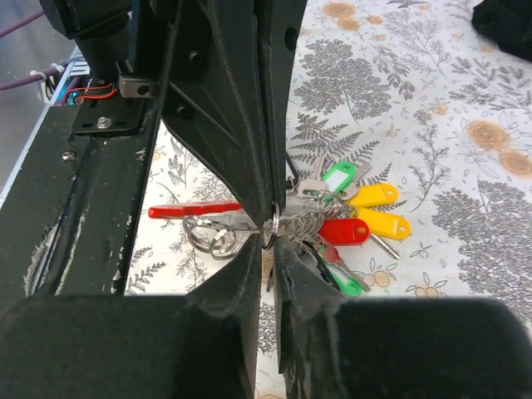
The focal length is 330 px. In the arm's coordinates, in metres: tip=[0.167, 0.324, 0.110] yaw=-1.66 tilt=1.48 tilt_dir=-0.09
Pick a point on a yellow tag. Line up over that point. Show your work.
Yellow tag: at (376, 194)
Where the gripper would land: (274, 311)
Offset right in the image ≈ 0.089 m
Offset up in the image ≈ 0.097 m
Image right, in the arm's axes = (cos(yaw), sin(yaw)) = (cos(-1.66), sin(-1.66)) = (-0.089, -0.996)
Image up, in the arm's axes = (-sin(yaw), cos(yaw)) = (0.996, -0.089)
Move = offset right · image right + offset up · image up = 0.089 · (-0.089, -0.996) + 0.097 · (0.996, -0.089) = (0.089, -0.097) m
Goal = tip + move = (0.167, 0.324) + (0.089, -0.097) = (0.256, 0.227) m
Distance to move = √(0.089² + (-0.097)²) = 0.132 m
Lined up already (within 0.02 m)? 0.132 ≥ 0.02, so no
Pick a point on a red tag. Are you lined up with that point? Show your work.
Red tag: at (341, 232)
Where the gripper would land: (274, 311)
Offset right in the image ≈ 0.054 m
Offset up in the image ≈ 0.059 m
Image right, in the arm's axes = (cos(yaw), sin(yaw)) = (cos(-1.66), sin(-1.66)) = (-0.089, -0.996)
Image up, in the arm's axes = (-sin(yaw), cos(yaw)) = (0.996, -0.089)
Move = offset right · image right + offset up · image up = 0.054 · (-0.089, -0.996) + 0.059 · (0.996, -0.089) = (0.054, -0.059) m
Goal = tip + move = (0.167, 0.324) + (0.054, -0.059) = (0.221, 0.265) m
Distance to move = √(0.054² + (-0.059)²) = 0.080 m
Lined up (within 0.02 m)? 0.080 ≥ 0.02, so no
